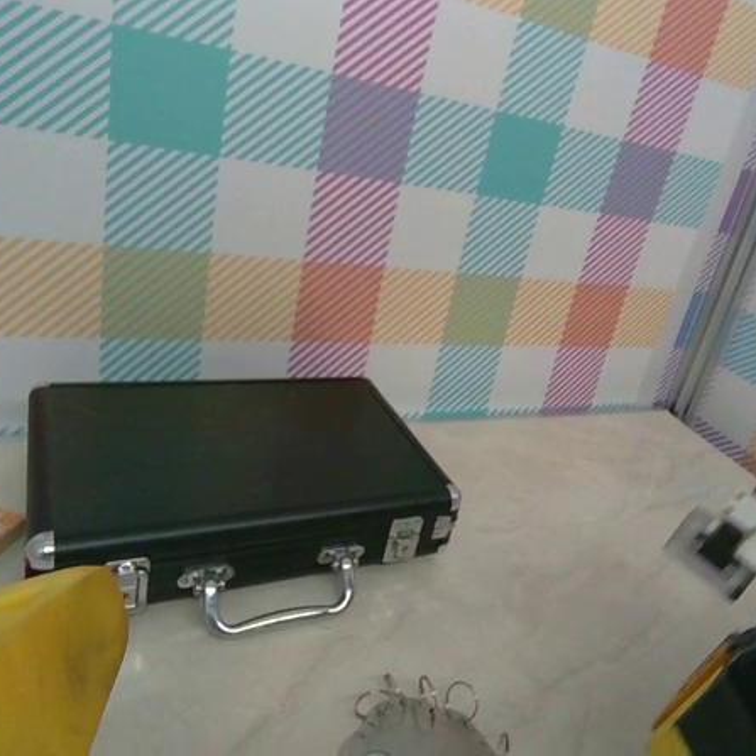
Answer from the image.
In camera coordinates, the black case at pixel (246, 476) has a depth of 48.0 cm.
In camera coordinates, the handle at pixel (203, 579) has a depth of 43.0 cm.
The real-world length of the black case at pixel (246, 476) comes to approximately 29.3 cm.
